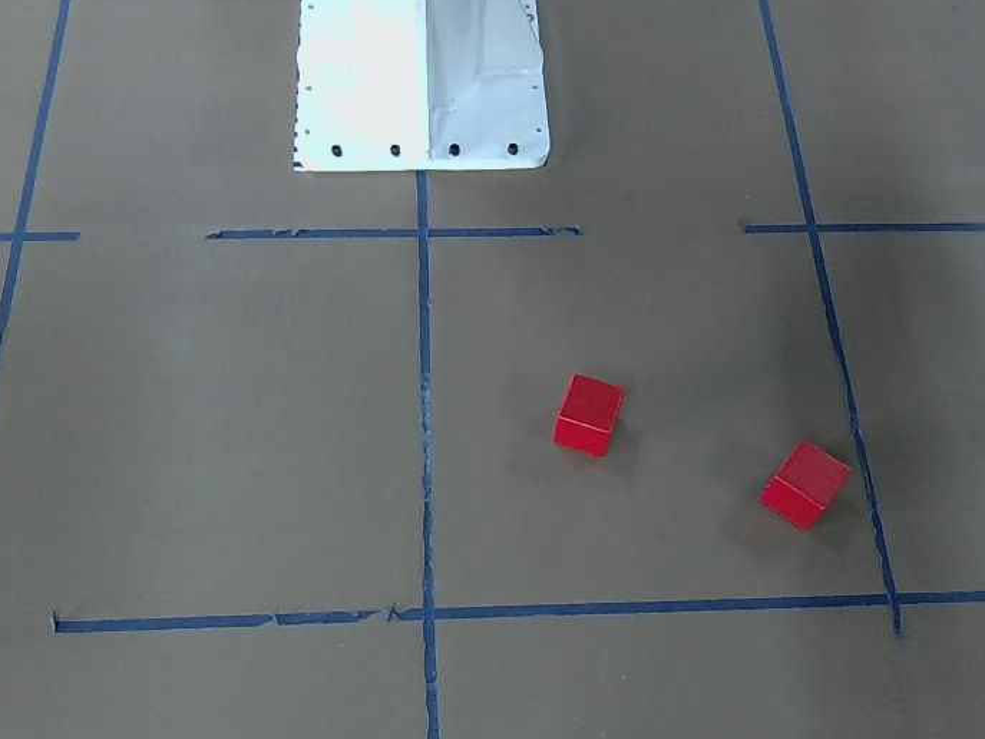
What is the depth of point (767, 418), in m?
0.929
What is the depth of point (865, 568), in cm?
87.5
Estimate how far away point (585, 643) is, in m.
0.830
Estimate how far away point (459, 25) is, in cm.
97.2
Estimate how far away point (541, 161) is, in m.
1.034
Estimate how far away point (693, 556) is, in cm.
87.1
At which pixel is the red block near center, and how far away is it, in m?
(588, 416), 0.863 m
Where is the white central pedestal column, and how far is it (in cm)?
(396, 69), 99.6 cm
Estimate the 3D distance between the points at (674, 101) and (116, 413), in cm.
67.3
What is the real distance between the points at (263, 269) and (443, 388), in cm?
22.4
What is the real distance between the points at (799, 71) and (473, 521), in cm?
66.2
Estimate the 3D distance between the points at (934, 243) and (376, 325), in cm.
57.9
